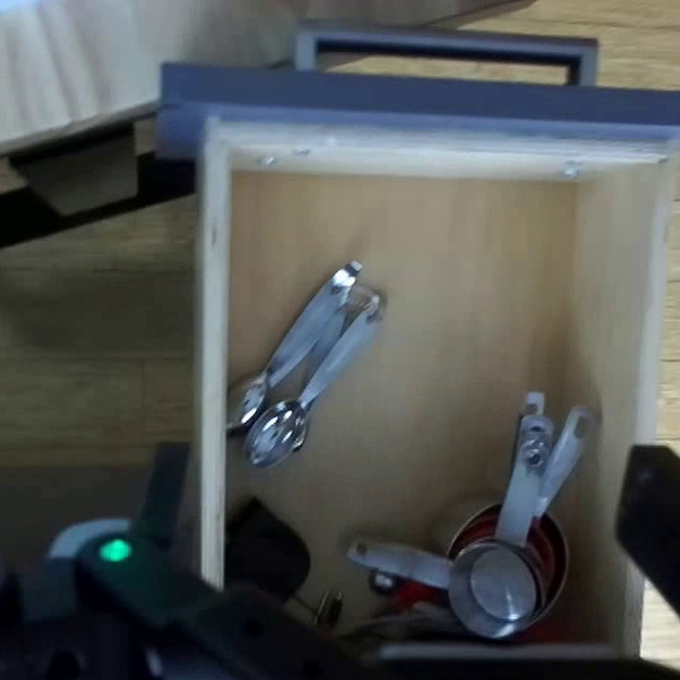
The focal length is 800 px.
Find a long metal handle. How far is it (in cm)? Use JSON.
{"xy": [329, 299], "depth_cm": 53.8}
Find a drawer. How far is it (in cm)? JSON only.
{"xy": [483, 185], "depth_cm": 54.8}
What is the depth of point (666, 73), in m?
1.294
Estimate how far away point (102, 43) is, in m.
0.449
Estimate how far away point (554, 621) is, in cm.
56.6
